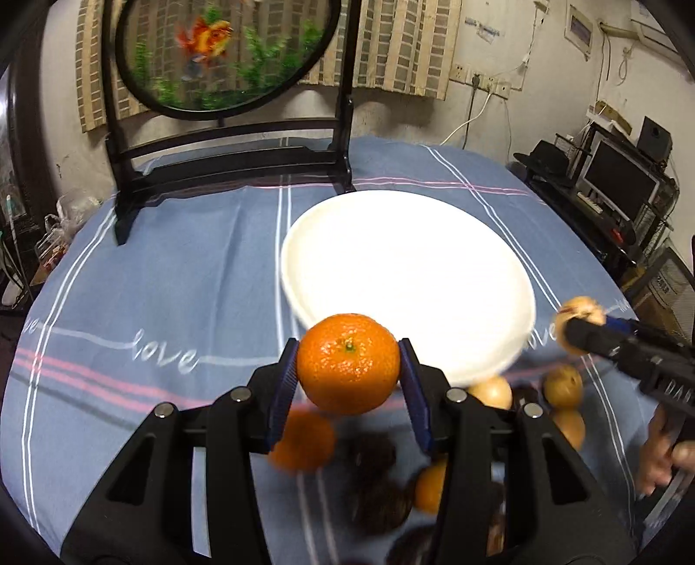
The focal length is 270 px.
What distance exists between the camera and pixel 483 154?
104.9 cm

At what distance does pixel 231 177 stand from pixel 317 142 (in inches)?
9.41

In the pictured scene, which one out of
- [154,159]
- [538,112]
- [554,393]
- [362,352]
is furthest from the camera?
[538,112]

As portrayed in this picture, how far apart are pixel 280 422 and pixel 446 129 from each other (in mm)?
1189

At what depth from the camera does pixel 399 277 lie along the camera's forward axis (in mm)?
264

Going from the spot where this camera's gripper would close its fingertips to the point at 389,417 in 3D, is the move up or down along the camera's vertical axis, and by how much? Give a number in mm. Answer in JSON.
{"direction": "down", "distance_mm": 67}

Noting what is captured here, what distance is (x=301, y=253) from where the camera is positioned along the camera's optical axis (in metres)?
0.252

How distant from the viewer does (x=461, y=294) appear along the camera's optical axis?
0.838 feet

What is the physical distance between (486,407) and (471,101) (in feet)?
4.005

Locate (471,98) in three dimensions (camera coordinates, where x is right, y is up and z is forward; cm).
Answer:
(52.8, 75.6, 86.2)

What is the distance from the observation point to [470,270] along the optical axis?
281 millimetres

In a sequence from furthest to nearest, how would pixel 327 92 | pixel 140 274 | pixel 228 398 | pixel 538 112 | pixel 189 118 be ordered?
pixel 538 112
pixel 327 92
pixel 189 118
pixel 140 274
pixel 228 398

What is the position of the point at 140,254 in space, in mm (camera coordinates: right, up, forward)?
(-254, 26, 254)

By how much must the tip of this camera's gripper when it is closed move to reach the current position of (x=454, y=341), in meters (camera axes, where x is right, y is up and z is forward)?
(0.093, -0.023, 0.083)

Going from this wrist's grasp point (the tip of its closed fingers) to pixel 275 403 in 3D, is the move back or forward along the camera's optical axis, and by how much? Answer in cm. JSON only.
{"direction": "back", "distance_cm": 5.3}

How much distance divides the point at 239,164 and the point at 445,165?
37.2 cm

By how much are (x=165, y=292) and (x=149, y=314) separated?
3.0cm

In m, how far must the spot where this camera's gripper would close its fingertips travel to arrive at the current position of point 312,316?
0.071

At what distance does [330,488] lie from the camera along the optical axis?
13.3 cm

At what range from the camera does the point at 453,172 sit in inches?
17.51

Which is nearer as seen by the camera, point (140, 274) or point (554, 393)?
point (554, 393)

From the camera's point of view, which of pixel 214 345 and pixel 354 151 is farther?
pixel 354 151

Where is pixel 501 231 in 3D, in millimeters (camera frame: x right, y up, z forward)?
(223, 64, 336)

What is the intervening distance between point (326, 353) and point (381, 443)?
107 mm

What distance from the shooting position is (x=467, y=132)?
0.969 m

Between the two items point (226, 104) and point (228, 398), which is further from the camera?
point (226, 104)

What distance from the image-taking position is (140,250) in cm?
25.8
